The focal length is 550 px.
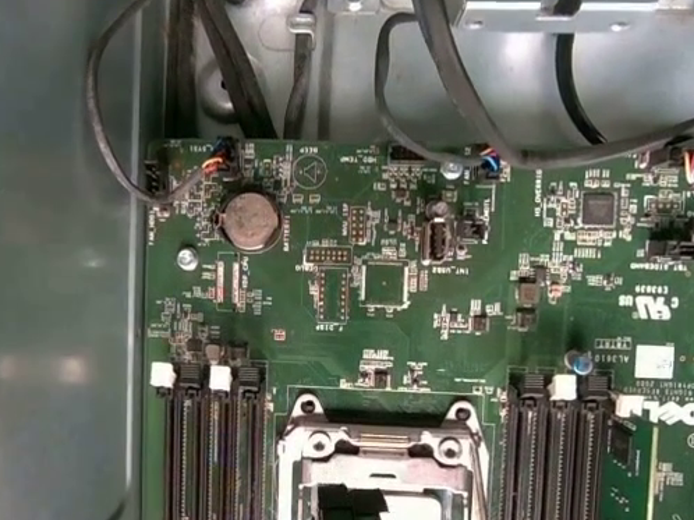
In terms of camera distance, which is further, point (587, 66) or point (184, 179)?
point (587, 66)

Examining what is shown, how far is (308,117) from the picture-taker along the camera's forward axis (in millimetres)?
217

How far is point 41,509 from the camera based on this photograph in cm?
13.8

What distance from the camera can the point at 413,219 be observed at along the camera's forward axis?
20.0cm

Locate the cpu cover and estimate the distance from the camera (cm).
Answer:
(381,445), 19.3 cm

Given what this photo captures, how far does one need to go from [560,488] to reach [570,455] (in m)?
0.013

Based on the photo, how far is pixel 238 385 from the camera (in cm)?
19.3

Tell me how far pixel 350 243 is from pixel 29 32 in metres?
0.115

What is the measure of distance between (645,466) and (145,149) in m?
0.197

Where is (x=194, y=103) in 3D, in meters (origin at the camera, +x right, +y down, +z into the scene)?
(-0.061, -0.062, 0.219)

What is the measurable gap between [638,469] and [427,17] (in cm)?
14.5

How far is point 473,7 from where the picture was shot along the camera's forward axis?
12.0cm

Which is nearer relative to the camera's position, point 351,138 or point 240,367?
point 240,367

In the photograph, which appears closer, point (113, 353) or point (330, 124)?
point (113, 353)

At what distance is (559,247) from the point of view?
7.84 inches

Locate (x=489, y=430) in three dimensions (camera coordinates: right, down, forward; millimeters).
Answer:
(51, 61, 198)

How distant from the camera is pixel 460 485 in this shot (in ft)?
0.628

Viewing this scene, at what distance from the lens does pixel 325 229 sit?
20.1cm
